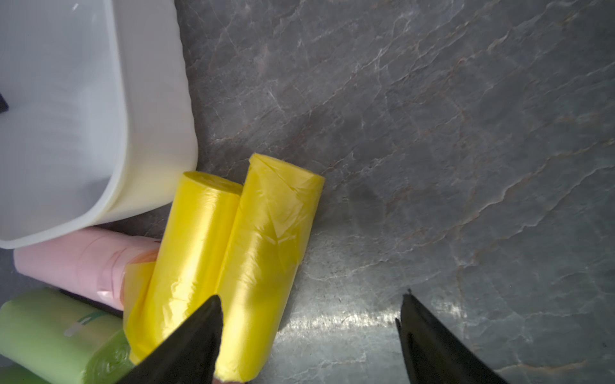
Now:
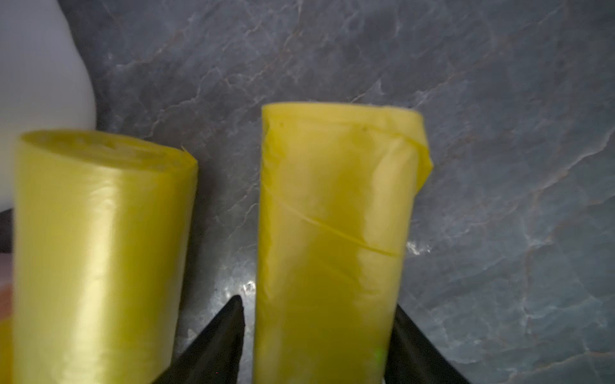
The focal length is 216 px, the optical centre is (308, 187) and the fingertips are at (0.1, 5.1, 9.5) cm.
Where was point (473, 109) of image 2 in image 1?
[409, 170]
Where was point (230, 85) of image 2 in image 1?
[270, 151]
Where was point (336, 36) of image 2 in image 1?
[329, 128]
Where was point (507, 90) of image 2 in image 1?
[430, 159]
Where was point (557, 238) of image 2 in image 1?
[478, 261]
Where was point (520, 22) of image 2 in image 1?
[435, 122]
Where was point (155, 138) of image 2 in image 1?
[229, 177]
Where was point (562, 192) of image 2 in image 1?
[477, 228]
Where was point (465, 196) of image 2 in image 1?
[408, 225]
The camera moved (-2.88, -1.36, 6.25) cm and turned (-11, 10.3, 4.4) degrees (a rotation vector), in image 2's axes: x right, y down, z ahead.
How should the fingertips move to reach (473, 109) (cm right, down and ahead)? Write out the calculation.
In image 1: (409, 170)
Lens distortion: small
Corrected for the turn = (409, 170) rotated by (11, -10.3, -4.4) degrees = (364, 123)
Disparity in x = 364 - 473 = -109 px
Pixels from centre = 364 - 308 = 56 px
Depth = (focal length · move right - pixels from centre · move ahead) / disparity = (216 · (-2.88) - 56 · 6.25) / (-109) = (-622.08 - 350) / (-109) = -972.08 / (-109) = 8.9 cm
Right of the camera ≈ 6.9 cm
Down from the camera ≈ -3.0 cm
From the fingertips = (right, down, depth) - fingertips = (6.9, -3.0, 8.9) - (0.1, 5.1, 9.5) = (6.8, -8.1, -0.6) cm
If I closed now, would that point be between the fingertips? no
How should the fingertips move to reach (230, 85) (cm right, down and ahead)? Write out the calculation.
In image 1: (270, 151)
Lens distortion: small
Corrected for the turn = (270, 151) rotated by (11, -10.3, -4.4) degrees = (220, 108)
Disparity in y = 108 - 85 = 23 px
Pixels from centre = 108 - 187 = -79 px
Depth = (focal length · move down - pixels from centre · move ahead) / disparity = (216 · (-1.36) - (-79) · 6.25) / 23 = (-293.76 - (-493.75)) / 23 = 199.99 / 23 = 8.7 cm
Right of the camera ≈ -3.2 cm
Down from the camera ≈ -3.8 cm
From the fingertips = (right, down, depth) - fingertips = (-3.2, -3.8, 8.7) - (0.1, 5.1, 9.5) = (-3.3, -8.9, -0.8) cm
If I closed now, would that point be between the fingertips? no
